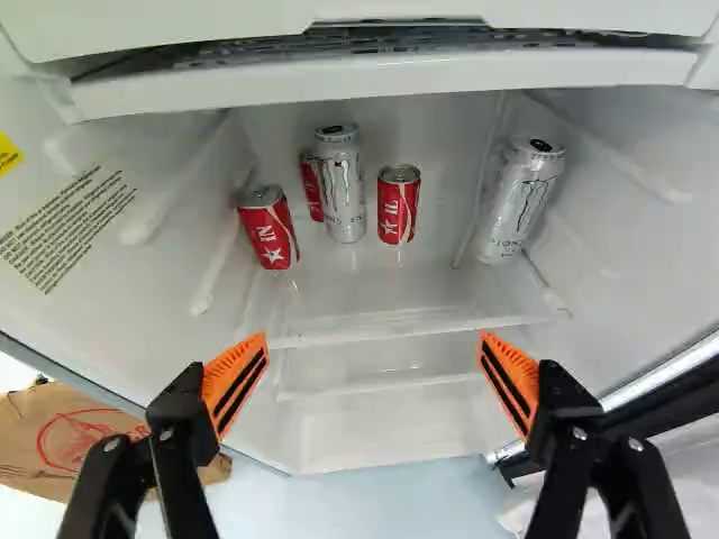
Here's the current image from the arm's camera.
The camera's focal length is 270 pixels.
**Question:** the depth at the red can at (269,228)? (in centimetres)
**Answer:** 32.2

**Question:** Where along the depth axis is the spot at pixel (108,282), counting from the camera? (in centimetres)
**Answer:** 15.8

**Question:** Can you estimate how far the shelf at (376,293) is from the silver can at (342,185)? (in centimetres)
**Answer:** 26.2

